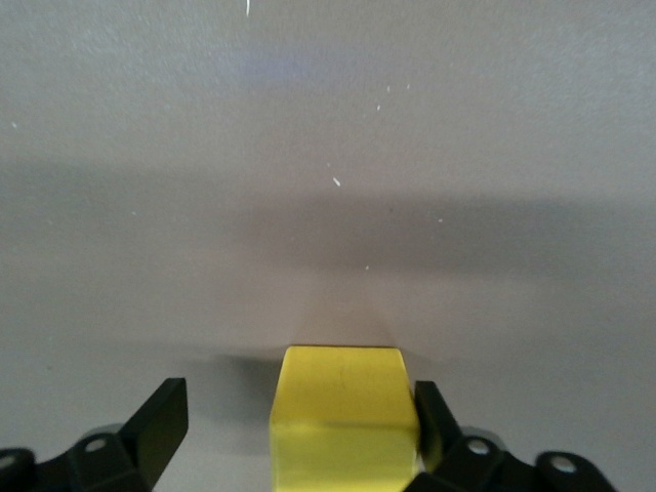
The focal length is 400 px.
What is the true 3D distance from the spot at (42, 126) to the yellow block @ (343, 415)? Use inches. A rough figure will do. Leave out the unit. 6
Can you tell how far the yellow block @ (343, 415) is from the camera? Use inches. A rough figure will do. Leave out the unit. 5
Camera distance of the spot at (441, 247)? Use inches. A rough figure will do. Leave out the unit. 6
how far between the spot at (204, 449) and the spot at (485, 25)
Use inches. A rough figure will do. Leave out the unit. 8
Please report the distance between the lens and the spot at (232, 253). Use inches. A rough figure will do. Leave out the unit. 6
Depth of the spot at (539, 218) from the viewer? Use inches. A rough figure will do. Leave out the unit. 6
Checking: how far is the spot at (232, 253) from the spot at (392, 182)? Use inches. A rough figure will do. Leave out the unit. 3
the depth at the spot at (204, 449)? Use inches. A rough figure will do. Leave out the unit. 7
